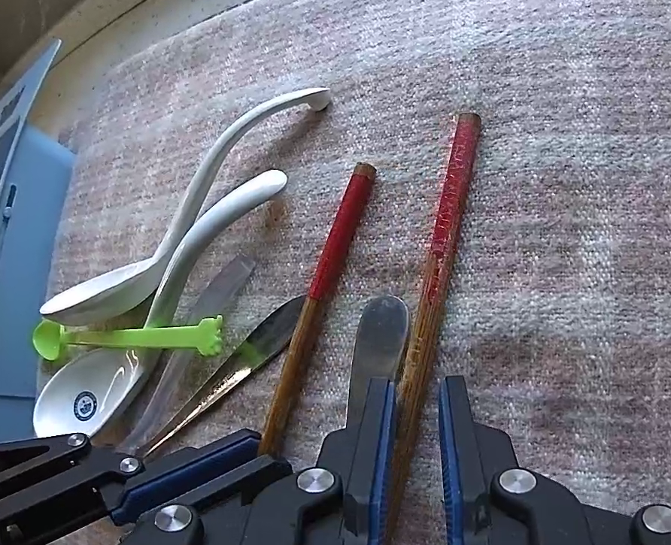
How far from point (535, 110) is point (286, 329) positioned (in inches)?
4.27

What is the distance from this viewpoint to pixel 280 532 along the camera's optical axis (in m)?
0.07

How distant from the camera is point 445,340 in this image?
12.7 cm

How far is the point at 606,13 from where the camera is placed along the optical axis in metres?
0.12

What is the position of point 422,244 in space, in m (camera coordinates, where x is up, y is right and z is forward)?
(0.008, 0.026, 0.138)

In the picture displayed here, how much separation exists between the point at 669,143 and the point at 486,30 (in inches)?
2.97

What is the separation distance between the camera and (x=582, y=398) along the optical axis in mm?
104

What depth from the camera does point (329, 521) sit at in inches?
2.90

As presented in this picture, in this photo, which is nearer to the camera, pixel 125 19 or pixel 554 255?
pixel 554 255

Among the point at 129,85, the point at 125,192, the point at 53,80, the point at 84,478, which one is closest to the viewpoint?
the point at 84,478

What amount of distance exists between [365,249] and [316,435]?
6.2 cm

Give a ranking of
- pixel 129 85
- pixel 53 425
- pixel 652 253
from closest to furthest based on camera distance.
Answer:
pixel 652 253 → pixel 53 425 → pixel 129 85

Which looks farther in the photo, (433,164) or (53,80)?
(53,80)

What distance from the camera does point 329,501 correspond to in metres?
0.08

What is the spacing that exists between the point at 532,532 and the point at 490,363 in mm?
61

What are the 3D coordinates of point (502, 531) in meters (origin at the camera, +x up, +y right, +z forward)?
(-0.044, 0.027, 0.066)

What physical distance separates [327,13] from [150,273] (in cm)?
13.7

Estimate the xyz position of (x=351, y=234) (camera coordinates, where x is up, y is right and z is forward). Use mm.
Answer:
(12, 5, 151)

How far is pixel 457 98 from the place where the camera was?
0.14 m

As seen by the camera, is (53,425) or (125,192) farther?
(125,192)

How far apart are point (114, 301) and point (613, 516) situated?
19.1 cm

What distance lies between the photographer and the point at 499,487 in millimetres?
73

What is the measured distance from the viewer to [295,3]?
0.20m
